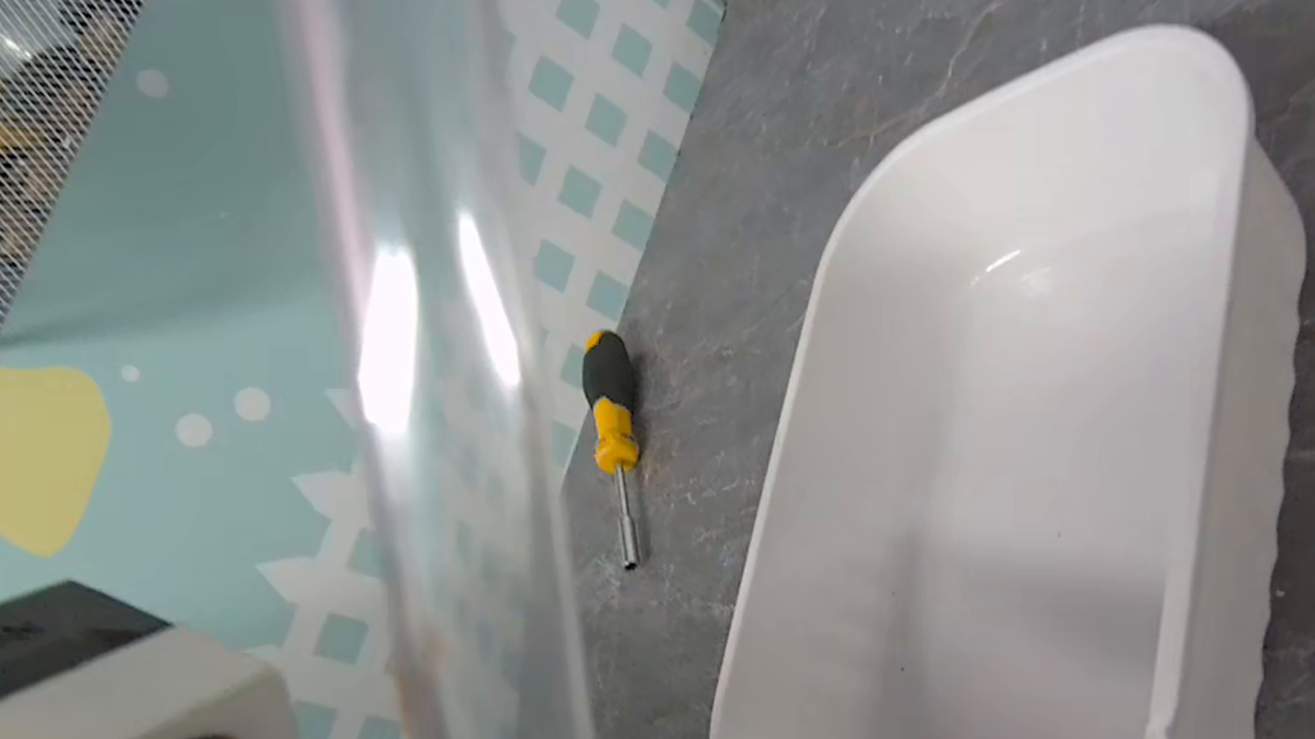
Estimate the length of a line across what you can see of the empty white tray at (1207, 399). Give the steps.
True size ~ 16.5 cm
Edge pixels: (766, 475), (1276, 532)
Size in pixels = sqrt((1276 - 766)**2 + (532 - 475)**2) = 513 px
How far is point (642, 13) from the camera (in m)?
0.758
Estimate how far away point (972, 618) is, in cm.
32.7
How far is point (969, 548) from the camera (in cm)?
33.6
